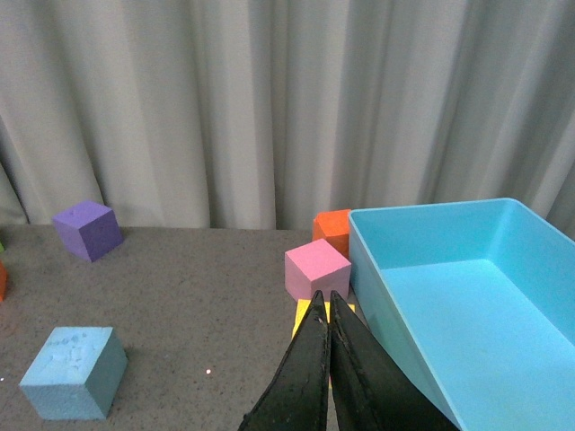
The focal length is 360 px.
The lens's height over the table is 33.3 cm.
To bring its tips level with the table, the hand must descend 26.1 cm.
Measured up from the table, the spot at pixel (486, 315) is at 0.0 cm.
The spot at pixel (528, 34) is 29.5 cm above the table.
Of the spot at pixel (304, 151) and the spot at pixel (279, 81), the spot at pixel (304, 151) is lower.
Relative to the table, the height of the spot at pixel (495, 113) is 19.0 cm.
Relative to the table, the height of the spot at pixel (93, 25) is 30.2 cm.
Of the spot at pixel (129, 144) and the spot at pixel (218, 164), the spot at pixel (129, 144) is higher.
